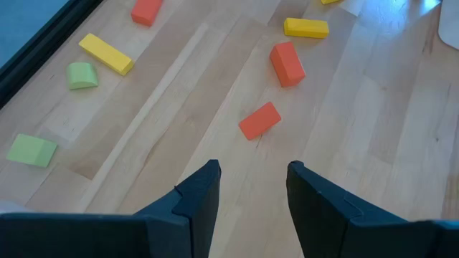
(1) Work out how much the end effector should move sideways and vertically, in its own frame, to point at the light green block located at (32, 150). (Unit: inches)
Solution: left: 9.3 inches / down: 2.1 inches
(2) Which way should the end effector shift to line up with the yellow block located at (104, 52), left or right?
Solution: left
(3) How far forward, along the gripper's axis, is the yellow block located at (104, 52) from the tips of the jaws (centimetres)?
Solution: 24.2 centimetres
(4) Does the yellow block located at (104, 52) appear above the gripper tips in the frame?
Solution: yes
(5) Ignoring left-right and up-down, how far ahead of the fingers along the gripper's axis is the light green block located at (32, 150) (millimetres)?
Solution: 139 millimetres
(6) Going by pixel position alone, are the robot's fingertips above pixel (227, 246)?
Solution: yes
